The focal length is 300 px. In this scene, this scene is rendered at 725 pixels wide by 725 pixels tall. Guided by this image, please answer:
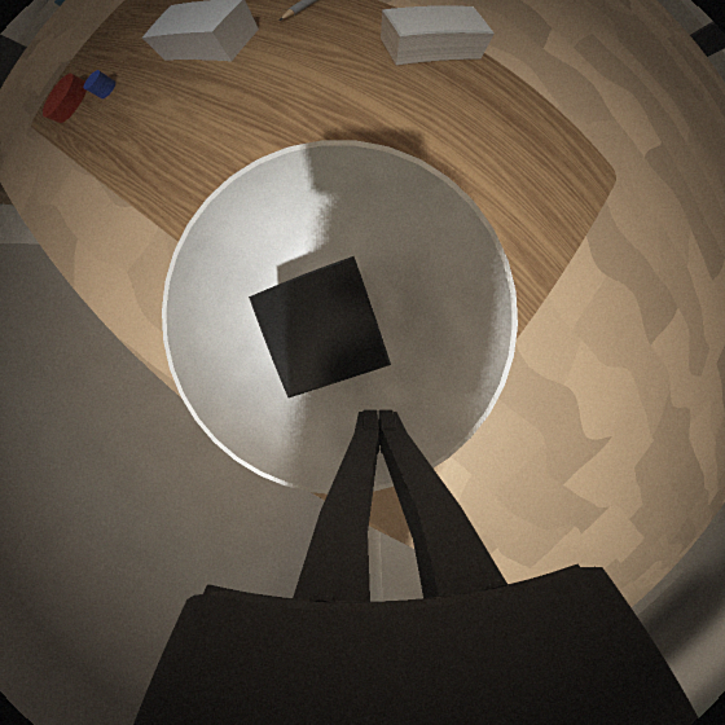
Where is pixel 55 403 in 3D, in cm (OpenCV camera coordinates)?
(-48.8, 6.5, 30.4)

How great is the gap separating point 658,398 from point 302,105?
39.7cm

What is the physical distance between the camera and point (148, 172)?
0.527 feet

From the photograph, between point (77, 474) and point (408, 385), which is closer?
point (408, 385)

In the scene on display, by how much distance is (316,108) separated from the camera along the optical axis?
0.501 feet

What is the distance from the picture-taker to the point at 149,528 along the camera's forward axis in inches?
11.74

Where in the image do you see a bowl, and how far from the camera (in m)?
[409, 282], 0.176 m

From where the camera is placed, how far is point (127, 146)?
0.502 ft

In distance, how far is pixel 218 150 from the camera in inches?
6.28

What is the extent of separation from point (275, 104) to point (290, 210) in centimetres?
9.7

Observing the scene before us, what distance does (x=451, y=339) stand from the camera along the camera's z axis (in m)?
0.17

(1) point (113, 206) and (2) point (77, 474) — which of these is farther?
(2) point (77, 474)

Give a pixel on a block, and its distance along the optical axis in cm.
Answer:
[434,38], 11.2 cm

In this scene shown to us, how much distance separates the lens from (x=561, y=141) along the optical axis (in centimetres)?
15.1

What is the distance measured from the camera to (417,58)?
0.14m

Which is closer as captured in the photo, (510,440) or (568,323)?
(568,323)

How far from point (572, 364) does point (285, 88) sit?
11.48 inches

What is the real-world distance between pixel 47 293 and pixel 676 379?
109.7cm

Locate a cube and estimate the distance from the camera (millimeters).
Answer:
(320, 328), 133 millimeters

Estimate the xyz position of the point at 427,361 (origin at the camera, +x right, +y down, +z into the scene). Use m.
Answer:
(0.039, 0.000, 0.179)
